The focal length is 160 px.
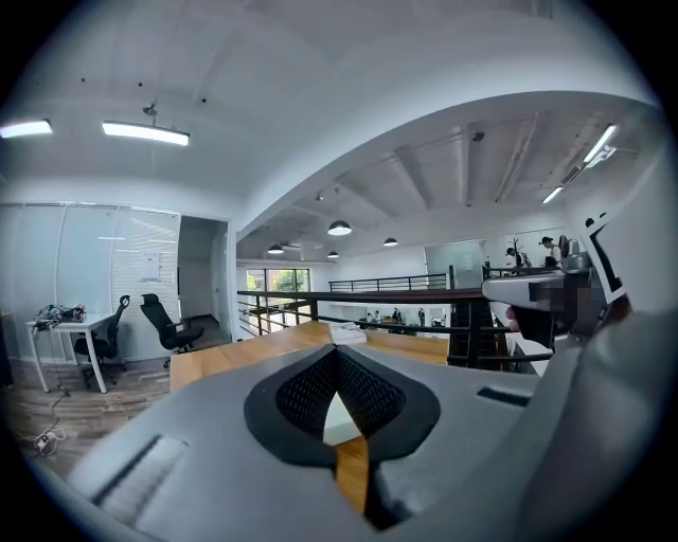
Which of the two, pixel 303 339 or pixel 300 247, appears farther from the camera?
pixel 300 247

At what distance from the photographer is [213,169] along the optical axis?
2.374 meters

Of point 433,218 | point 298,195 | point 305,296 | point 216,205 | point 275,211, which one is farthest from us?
point 433,218

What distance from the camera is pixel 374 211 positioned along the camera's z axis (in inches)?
220.22

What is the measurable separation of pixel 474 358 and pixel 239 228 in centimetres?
357.0

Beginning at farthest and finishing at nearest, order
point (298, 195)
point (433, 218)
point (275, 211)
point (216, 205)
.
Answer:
point (433, 218), point (216, 205), point (275, 211), point (298, 195)

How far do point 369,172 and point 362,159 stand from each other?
107.75 inches

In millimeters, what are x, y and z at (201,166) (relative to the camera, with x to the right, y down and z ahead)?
(-2559, -1934, 2190)

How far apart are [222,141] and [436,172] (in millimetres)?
4924

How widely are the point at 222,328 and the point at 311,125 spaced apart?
3.986 m

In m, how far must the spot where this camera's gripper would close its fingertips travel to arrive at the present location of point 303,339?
0.887

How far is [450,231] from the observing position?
5.498 m

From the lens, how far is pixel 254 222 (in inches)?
96.87

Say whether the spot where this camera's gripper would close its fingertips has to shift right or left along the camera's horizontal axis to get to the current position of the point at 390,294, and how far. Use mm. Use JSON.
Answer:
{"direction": "right", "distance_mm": 349}

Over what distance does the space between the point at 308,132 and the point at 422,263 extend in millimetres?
6296

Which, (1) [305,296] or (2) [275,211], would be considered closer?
(1) [305,296]

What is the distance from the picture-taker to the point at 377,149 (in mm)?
1110

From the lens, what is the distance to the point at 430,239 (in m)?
5.945

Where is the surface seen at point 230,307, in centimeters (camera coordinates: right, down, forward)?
(-194.2, 72.7, 257.8)

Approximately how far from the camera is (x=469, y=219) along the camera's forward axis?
504.4 centimetres

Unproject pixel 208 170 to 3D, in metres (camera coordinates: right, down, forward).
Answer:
(-2.461, -1.870, 2.293)

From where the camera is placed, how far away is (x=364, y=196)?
4.437 metres

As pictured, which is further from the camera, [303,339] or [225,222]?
[225,222]

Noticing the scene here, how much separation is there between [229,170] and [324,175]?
2.619m

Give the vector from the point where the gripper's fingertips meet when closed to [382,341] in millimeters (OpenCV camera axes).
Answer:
(238, 336, 673)

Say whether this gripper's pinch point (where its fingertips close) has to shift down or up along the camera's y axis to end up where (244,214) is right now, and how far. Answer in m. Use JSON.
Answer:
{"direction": "up", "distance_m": 1.066}

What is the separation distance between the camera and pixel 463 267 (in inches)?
232.39
